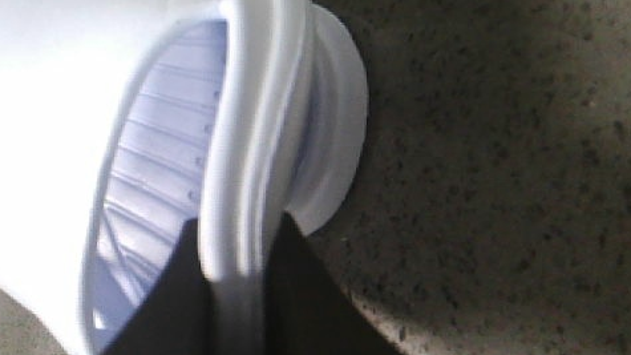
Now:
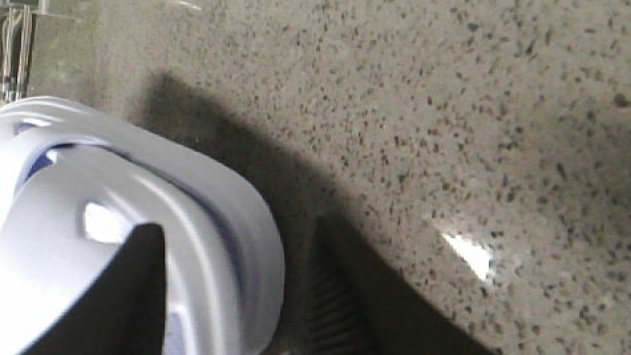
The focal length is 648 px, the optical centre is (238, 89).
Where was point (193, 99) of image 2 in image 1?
hidden
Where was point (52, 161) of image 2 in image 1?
hidden
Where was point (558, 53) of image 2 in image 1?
out of view
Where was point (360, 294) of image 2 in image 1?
on the gripper
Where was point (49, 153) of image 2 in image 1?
hidden
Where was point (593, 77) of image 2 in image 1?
out of view
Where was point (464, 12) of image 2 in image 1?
out of view
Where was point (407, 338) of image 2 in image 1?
on the gripper
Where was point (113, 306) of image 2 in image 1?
on the gripper
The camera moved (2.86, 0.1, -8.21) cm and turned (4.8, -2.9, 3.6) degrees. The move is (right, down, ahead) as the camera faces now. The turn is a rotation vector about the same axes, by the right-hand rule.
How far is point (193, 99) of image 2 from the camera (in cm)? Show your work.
In image 1: hidden, so can't triangulate
Depth by eye ≈ 36.0 cm
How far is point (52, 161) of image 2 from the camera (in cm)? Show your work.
In image 1: hidden, so can't triangulate
Depth by eye ≈ 26.5 cm
